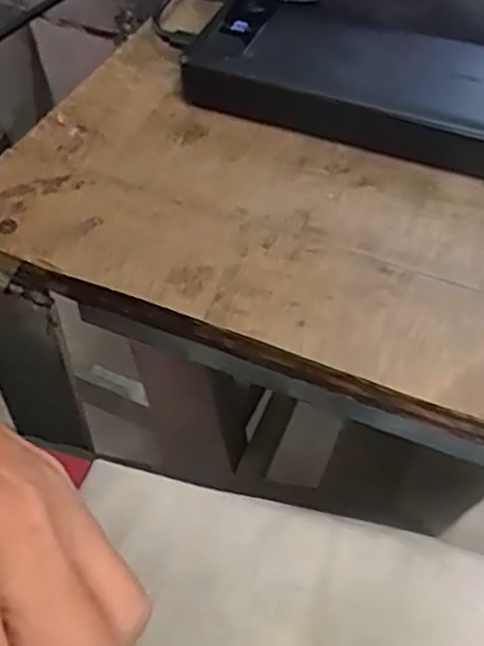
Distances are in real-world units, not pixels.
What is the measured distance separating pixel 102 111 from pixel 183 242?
9.6 cm

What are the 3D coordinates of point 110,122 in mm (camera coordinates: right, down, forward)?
(-61, -93, 326)

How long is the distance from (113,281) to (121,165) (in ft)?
0.216

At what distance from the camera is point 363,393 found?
0.803 ft

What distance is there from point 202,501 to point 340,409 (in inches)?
3.02

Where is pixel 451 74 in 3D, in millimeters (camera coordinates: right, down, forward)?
(94, -111, 310)

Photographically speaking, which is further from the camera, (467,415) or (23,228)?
(23,228)

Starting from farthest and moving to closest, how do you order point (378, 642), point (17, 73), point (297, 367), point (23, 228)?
point (17, 73) → point (23, 228) → point (297, 367) → point (378, 642)

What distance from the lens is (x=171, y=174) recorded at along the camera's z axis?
0.301 m

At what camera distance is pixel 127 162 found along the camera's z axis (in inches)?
12.04

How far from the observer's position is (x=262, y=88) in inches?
12.27

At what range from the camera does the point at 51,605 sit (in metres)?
0.173

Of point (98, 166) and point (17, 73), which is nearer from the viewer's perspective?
point (98, 166)

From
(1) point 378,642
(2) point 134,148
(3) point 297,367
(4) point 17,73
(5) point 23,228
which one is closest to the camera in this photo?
(1) point 378,642

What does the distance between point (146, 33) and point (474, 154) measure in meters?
0.180

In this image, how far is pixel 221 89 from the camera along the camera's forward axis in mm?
320

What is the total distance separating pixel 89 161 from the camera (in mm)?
305

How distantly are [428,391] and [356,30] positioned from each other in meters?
0.195

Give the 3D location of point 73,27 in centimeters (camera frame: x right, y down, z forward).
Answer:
(-13.6, -23.9, 56.7)

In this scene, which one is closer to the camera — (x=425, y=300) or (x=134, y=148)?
(x=425, y=300)

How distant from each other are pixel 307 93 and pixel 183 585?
0.203 metres

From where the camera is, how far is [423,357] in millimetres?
246

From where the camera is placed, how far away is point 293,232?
0.281m
